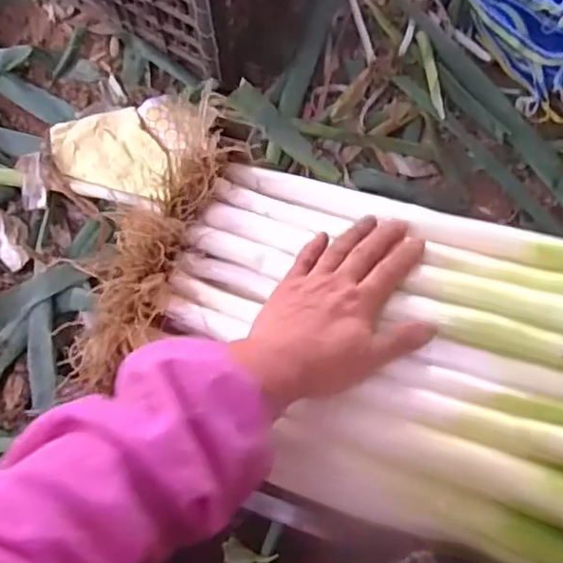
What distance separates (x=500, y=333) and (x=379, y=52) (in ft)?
1.885

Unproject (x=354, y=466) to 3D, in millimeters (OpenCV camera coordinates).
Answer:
(58, 139, 475)

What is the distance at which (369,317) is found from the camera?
1.466 feet

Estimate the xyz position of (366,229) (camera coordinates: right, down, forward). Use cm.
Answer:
(7.1, -4.4, 49.0)

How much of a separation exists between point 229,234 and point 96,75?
53.1cm

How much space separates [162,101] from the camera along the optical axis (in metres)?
0.858

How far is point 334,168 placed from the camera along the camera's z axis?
2.759 ft

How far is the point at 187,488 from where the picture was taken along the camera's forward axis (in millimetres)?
324

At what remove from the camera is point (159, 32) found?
0.881m

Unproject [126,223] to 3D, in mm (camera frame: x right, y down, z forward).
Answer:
(-124, -49, 511)

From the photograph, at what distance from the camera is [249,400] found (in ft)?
1.196

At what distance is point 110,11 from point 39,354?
19.79 inches

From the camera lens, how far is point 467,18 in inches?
36.13

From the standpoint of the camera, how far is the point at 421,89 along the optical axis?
893mm

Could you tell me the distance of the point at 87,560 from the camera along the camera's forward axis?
28.9 centimetres
